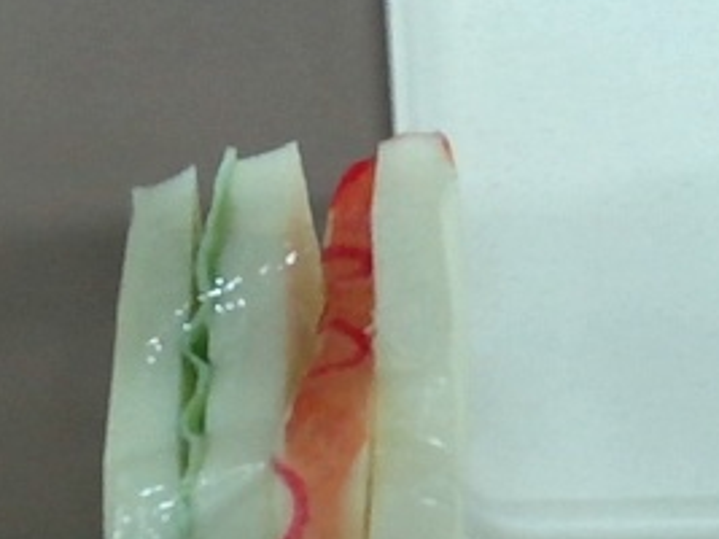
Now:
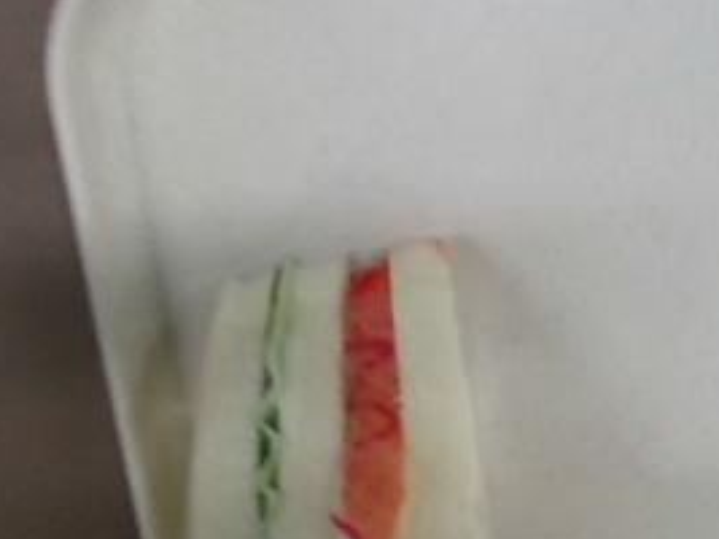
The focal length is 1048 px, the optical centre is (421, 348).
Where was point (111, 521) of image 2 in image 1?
[357, 92]
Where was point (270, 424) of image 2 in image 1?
moved
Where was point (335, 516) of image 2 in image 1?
moved
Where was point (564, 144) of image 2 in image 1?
out of view
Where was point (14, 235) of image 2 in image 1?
out of view
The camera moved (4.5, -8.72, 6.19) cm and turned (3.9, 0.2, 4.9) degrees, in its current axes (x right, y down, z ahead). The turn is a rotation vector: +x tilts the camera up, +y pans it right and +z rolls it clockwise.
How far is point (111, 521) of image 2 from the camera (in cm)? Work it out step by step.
In image 1: (357, 92)
Lens distortion: small
Corrected for the turn = (357, 92) rotated by (-3.9, -0.2, -4.9) degrees = (336, 173)
Disparity in y = 173 - 521 = -348 px
Pixels from centre = 173 - 348 = -175 px
Depth = (focal length · move down - pixels from centre · move ahead) / disparity = (1048 · (-8.72) - (-175) · 6.19) / (-348) = (-9138.56 - (-1083.25)) / (-348) = -8055.31 / (-348) = 23.1 cm
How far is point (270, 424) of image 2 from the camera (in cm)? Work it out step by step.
In image 1: it moved, so can't triangulate
Depth by eye ≈ 19.3 cm
